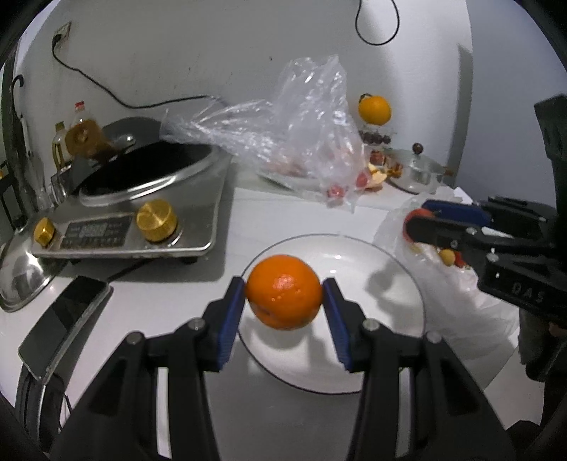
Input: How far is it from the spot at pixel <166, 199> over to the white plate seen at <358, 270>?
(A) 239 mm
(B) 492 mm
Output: (A)
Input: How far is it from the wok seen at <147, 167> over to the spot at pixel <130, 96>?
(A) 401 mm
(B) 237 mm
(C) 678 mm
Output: (A)
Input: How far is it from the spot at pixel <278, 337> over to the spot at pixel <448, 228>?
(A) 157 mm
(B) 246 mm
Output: (A)
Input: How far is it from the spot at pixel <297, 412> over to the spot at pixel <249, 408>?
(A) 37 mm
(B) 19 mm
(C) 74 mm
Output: (A)
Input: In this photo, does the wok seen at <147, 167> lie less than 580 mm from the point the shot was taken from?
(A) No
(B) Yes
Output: (B)
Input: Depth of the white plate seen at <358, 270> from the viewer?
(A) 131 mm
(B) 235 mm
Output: (B)
